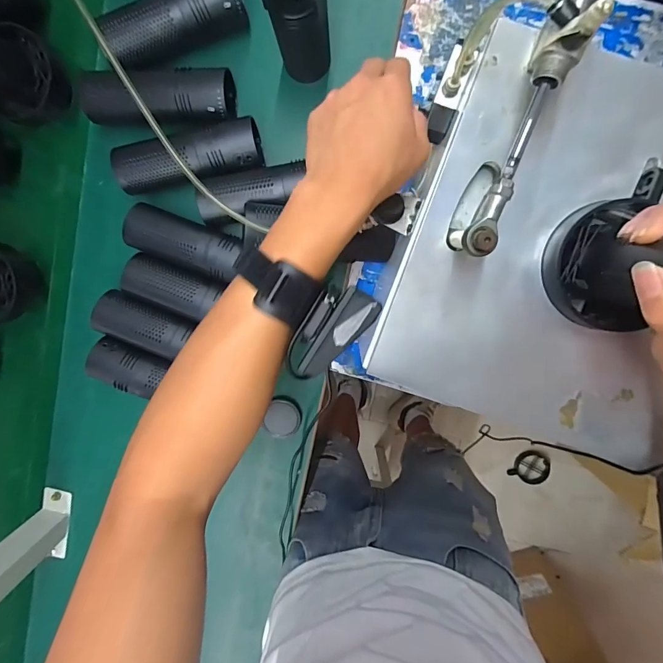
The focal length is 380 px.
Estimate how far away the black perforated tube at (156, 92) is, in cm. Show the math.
Opposite edges: (78, 99), (236, 94)
True size ≈ 18.2 cm
Size in pixels = sqrt((236 - 78)^2 + (99 - 94)^2) = 158 px
Depth = focal length * true size / size in pixels = 380 * 18.2 / 158 = 43.8 cm
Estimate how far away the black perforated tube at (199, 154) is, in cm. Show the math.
Opposite edges: (114, 174), (260, 139)
True size ≈ 17.4 cm
Size in pixels = sqrt((260 - 114)^2 + (174 - 139)^2) = 150 px
Depth = focal length * true size / size in pixels = 380 * 17.4 / 150 = 44.1 cm
